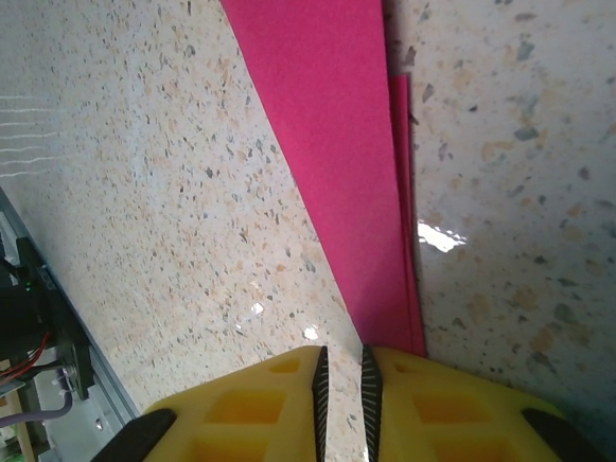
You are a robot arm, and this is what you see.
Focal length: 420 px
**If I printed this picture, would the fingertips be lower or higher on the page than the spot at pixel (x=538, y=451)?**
higher

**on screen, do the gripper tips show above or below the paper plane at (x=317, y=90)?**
below

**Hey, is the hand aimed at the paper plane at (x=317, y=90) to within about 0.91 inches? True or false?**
false

